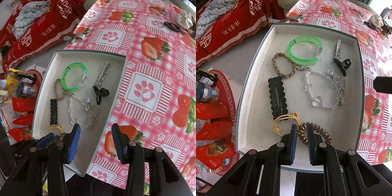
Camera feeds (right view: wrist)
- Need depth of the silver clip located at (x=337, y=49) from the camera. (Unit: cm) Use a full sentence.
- The range from the camera to the silver clip located at (x=337, y=49) is 17.2 centimeters.
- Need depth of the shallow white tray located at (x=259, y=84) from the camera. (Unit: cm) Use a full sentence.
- The range from the camera to the shallow white tray located at (x=259, y=84) is 17.6 centimeters.
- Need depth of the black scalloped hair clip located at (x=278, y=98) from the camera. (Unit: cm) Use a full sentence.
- The range from the camera to the black scalloped hair clip located at (x=278, y=98) is 16.2 centimeters.
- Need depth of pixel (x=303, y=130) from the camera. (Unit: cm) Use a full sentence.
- The range from the camera to pixel (x=303, y=130) is 14.4 centimeters.
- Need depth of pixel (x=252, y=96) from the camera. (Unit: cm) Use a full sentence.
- The range from the camera to pixel (x=252, y=96) is 17.3 centimeters.
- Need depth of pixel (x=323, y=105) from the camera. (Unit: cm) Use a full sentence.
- The range from the camera to pixel (x=323, y=105) is 15.8 centimeters.
